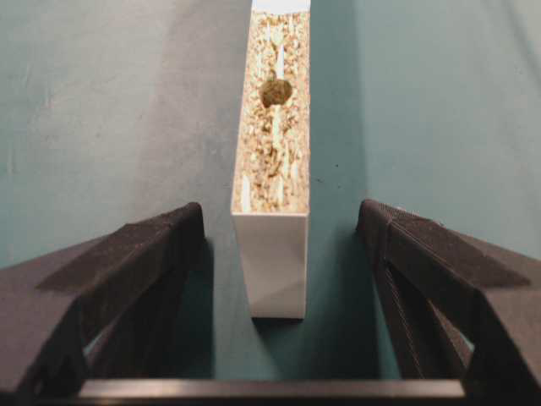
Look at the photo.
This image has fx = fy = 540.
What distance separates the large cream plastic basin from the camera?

I don't see any large cream plastic basin in this image.

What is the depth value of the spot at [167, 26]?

About 23.4 centimeters

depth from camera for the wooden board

About 11.4 centimeters

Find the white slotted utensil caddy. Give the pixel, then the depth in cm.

No white slotted utensil caddy in view, so I can't say.

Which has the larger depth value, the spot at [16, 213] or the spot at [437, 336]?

The spot at [16, 213]

